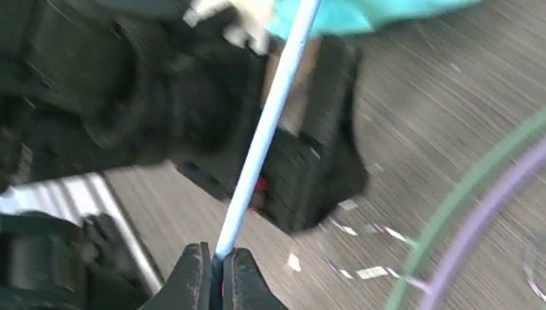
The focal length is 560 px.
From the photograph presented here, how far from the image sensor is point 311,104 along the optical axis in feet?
0.886

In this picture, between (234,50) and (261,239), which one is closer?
(234,50)

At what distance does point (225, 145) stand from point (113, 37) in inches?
4.39

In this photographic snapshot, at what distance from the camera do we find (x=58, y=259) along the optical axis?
0.370 meters

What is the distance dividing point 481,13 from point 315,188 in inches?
9.46

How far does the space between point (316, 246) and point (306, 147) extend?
0.548 feet

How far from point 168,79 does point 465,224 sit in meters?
0.233

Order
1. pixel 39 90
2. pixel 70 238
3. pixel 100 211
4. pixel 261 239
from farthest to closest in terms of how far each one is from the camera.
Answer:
pixel 100 211
pixel 261 239
pixel 70 238
pixel 39 90

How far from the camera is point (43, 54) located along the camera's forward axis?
182 millimetres

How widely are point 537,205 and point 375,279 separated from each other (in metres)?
0.113

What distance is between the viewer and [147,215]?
513 mm

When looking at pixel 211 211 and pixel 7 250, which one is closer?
pixel 7 250

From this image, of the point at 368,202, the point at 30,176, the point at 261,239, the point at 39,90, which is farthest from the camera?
the point at 261,239

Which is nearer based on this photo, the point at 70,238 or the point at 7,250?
the point at 7,250

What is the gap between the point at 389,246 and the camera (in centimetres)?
39.4

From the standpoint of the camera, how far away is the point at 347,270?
1.317 ft

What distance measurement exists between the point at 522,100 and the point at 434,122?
58mm

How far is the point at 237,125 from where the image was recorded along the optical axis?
0.277 metres

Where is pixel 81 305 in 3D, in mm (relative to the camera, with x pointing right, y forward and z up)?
(-132, 367, -103)

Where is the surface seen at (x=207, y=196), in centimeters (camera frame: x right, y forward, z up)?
(-5.9, 48.7, -3.7)

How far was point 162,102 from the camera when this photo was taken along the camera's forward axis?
0.236m

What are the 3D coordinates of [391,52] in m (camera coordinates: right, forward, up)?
(0.093, 0.460, 0.081)

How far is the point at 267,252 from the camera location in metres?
0.437
